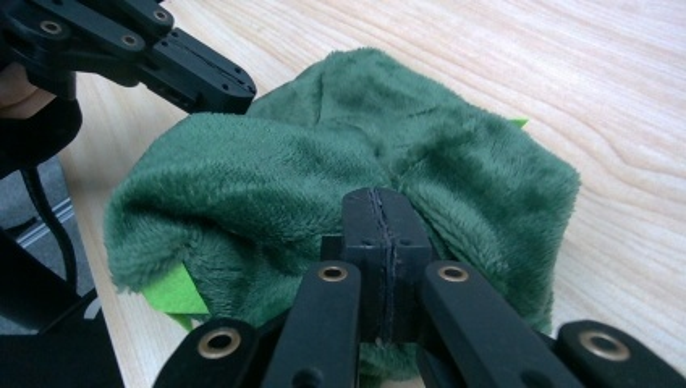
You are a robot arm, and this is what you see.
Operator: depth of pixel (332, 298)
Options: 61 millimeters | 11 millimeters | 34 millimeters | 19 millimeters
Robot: 61 millimeters
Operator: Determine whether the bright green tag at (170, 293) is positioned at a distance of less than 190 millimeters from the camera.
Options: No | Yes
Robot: Yes
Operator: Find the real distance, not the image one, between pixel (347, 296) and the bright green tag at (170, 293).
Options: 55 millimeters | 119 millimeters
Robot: 55 millimeters
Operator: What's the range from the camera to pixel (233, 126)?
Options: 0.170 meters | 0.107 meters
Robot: 0.107 meters
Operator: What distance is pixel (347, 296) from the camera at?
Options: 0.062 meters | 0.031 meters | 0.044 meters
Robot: 0.062 meters
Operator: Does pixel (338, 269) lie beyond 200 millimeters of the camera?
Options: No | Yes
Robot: No
